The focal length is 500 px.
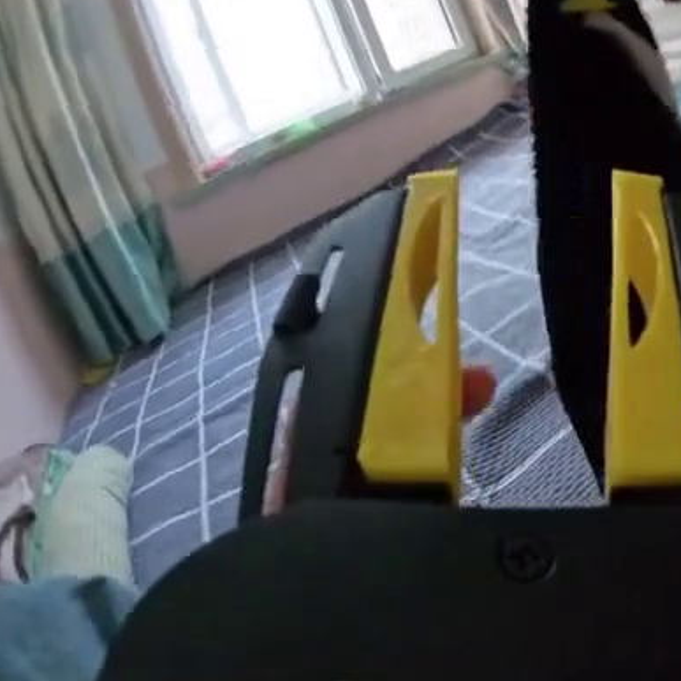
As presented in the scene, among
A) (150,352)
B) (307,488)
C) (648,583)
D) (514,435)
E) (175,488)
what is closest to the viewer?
(648,583)

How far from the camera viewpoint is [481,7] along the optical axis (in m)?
2.106

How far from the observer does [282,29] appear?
2.247 m

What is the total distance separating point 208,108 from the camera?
7.475 feet

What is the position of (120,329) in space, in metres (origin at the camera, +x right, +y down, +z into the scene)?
(-0.843, 0.006, 1.920)

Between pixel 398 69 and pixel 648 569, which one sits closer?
pixel 648 569

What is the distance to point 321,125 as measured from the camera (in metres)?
2.160

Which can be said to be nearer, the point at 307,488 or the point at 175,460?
the point at 307,488

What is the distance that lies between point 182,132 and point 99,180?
1.417 feet

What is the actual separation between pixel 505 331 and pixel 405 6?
2.212m

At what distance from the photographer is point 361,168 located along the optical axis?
7.343 ft

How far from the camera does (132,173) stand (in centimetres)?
200.8

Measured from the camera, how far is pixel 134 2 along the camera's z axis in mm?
1832

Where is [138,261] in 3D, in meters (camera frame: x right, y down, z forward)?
(-0.802, -0.255, 1.951)

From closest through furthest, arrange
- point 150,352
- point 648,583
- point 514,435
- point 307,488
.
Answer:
point 648,583 < point 307,488 < point 514,435 < point 150,352

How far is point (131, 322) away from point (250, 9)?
158.0cm

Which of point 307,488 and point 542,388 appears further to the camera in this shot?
point 542,388

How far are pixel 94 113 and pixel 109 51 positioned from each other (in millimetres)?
278

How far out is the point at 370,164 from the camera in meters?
2.238

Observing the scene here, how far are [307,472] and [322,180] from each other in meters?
2.263

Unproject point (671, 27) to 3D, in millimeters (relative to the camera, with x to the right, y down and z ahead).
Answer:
(1115, -1070, 1207)

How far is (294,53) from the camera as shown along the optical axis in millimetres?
2296

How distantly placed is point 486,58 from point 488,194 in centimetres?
117.4
